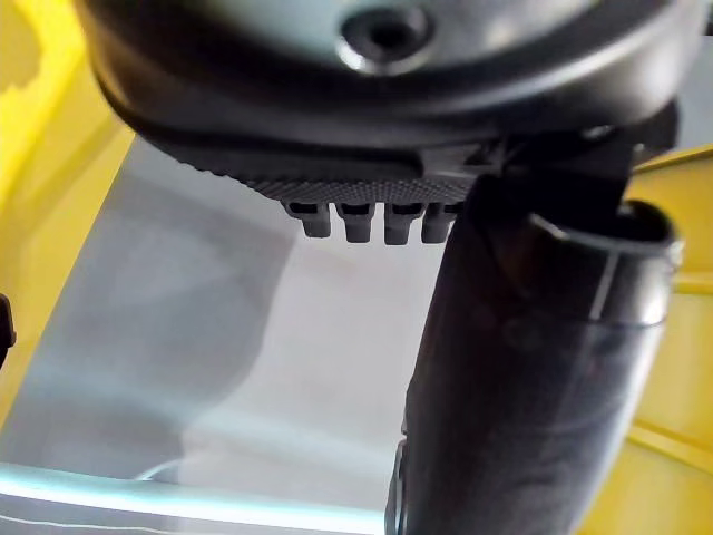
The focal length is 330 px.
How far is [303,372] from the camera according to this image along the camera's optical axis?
1.741 ft

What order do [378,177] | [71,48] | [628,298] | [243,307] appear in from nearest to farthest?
1. [628,298]
2. [378,177]
3. [71,48]
4. [243,307]

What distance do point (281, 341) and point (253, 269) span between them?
119mm

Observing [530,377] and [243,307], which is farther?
[243,307]

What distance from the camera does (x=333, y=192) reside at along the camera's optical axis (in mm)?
83

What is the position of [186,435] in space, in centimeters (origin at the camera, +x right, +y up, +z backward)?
(-26.5, -21.7, -48.2)

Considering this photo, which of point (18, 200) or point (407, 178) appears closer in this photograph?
point (407, 178)

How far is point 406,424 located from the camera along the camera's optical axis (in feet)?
0.232

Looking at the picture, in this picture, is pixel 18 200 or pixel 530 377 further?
pixel 18 200

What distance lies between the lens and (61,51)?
24.2 centimetres

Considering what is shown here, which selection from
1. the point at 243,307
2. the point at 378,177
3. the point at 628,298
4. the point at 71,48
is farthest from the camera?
the point at 243,307

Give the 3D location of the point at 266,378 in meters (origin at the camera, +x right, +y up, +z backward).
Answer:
(-0.160, -0.144, -0.514)

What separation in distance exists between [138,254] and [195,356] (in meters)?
0.159

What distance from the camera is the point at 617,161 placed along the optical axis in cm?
5.0

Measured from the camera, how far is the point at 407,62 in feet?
0.149

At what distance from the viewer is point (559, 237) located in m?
0.043

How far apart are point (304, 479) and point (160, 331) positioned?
31.8 centimetres

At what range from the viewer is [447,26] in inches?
1.68

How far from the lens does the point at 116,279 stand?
439mm

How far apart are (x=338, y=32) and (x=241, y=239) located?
491mm

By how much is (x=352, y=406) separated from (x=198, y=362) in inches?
9.77

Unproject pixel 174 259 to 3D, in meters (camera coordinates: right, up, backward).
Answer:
(-0.274, 0.036, -0.466)
